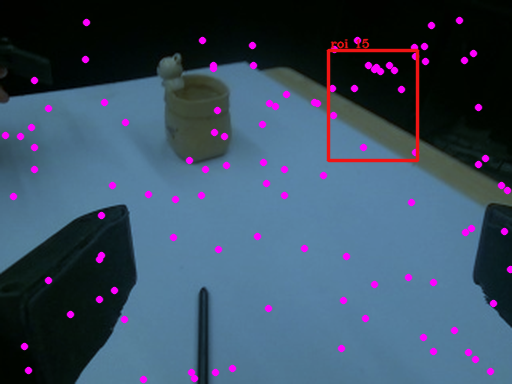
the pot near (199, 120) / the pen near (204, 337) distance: 22.2 centimeters
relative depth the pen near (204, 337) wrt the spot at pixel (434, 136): -152.9 centimeters
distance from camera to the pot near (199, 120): 37.5 centimeters
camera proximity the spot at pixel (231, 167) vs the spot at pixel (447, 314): The spot at pixel (447, 314)
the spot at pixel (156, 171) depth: 39.0 centimeters
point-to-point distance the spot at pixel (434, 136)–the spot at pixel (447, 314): 173.6 centimeters
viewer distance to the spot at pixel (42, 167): 38.3 centimeters
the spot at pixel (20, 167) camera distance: 38.0 centimeters
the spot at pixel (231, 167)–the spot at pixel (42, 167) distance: 20.3 centimeters
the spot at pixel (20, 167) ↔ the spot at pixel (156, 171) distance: 14.1 centimeters
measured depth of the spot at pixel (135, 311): 25.8 centimeters
